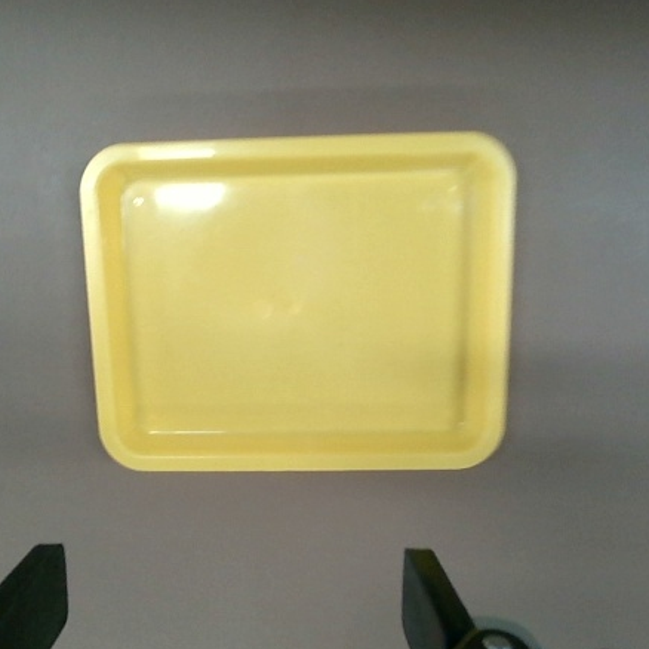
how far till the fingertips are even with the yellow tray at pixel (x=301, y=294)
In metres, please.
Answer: Close to 0.325 metres.
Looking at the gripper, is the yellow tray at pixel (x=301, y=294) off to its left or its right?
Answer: Right, as far as I can tell.
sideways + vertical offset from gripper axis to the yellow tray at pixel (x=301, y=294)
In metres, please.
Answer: It's 0.034 metres to the right and 0.071 metres up in the gripper's frame.
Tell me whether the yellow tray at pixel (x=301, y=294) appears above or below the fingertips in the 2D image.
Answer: In the 2D image, the yellow tray at pixel (x=301, y=294) is above the fingertips.
